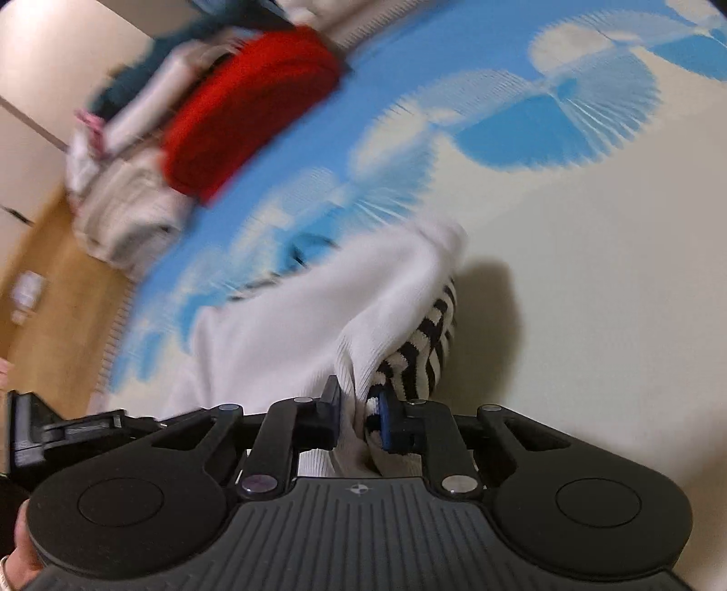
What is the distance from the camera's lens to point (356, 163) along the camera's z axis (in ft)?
1.550

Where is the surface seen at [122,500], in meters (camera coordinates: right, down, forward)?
(-0.043, 0.035, 0.042)

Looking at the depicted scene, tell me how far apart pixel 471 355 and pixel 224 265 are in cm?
53.6

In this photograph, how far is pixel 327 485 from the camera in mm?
57

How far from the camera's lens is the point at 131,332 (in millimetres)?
964

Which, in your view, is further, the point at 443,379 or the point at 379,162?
the point at 379,162

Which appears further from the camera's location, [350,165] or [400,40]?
[400,40]

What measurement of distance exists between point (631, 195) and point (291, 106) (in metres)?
0.785

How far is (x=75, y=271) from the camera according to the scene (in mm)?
1038

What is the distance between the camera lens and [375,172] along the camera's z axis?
42.8 centimetres

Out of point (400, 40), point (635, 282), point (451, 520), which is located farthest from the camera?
point (400, 40)

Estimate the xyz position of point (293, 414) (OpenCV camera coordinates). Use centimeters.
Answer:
(-1.9, 2.9, 8.8)

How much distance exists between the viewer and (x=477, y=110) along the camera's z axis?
0.353 meters

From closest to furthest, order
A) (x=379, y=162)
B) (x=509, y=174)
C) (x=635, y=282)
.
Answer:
(x=635, y=282) → (x=509, y=174) → (x=379, y=162)

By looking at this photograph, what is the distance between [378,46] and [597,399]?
99.7 centimetres

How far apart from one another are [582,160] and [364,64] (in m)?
0.747

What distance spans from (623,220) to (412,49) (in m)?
0.662

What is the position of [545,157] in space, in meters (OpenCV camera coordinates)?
(0.168, -0.135, 0.259)

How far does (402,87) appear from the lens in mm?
519

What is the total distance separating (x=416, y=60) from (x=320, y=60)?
26.5 centimetres

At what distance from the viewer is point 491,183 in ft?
0.944

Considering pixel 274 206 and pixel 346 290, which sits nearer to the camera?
pixel 346 290

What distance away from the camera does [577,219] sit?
21.5 centimetres
